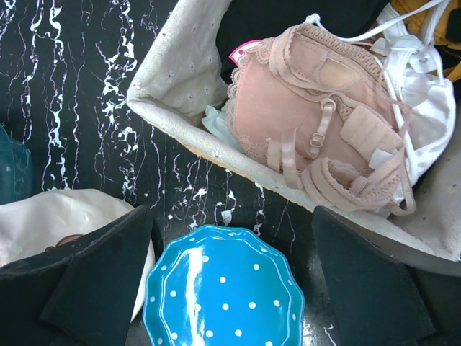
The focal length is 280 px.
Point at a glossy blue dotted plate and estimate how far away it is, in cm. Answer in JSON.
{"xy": [221, 287], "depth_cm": 35.1}
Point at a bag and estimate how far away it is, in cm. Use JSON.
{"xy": [171, 90], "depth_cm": 25.2}
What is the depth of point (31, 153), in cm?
45.7
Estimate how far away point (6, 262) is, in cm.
24.8
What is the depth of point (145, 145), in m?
0.414
